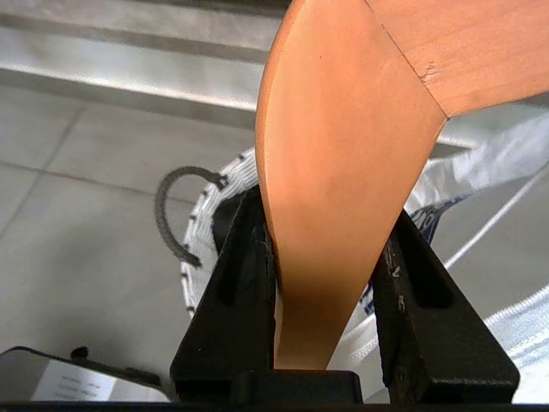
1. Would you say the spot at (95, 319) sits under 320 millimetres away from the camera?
no
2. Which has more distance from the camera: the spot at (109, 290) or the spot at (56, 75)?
spot at (56, 75)
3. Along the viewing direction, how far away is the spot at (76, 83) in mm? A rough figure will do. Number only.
997
